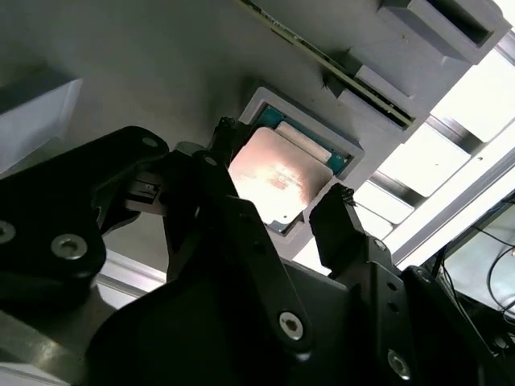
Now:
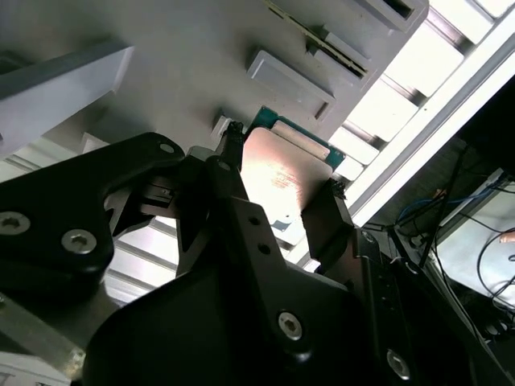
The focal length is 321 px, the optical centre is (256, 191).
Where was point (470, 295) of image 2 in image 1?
[478, 308]
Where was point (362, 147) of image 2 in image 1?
[391, 201]
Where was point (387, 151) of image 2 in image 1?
[424, 209]
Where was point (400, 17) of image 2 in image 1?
[470, 42]
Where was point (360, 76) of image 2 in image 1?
[404, 127]
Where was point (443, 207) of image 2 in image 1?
hidden
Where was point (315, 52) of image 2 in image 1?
[341, 93]
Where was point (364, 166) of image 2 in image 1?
[394, 225]
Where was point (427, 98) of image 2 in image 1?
[484, 144]
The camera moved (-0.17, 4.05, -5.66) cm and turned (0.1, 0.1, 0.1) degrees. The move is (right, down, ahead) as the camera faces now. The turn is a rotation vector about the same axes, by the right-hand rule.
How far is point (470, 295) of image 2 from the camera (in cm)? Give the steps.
Match in image 1: (478, 308)
Lens distortion: small
Corrected for the turn = (478, 308) rotated by (-0.1, -0.1, -0.1) degrees = (478, 308)
Shift in y = 308 - 295 = 13 px
Pixels from centre = 308 - 191 = 117 px
Depth = (focal length × move down - pixels from centre × move ahead) / shift = (321 × 4.05 - 117 × (-5.66)) / 13 = (1300.05 - (-662.22)) / 13 = 1962.27 / 13 = 150.9 cm
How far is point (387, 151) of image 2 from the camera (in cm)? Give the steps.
Match in image 1: (424, 209)
Lens distortion: small
Corrected for the turn = (424, 209) rotated by (-0.1, -0.1, -0.1) degrees = (423, 209)
Shift in y = 209 - 151 = 58 px
Pixels from centre = 209 - 191 = 18 px
Depth = (focal length × move down - pixels from centre × move ahead) / shift = (321 × 4.05 - 18 × (-5.66)) / 58 = (1300.05 - (-101.88)) / 58 = 1401.93 / 58 = 24.2 cm
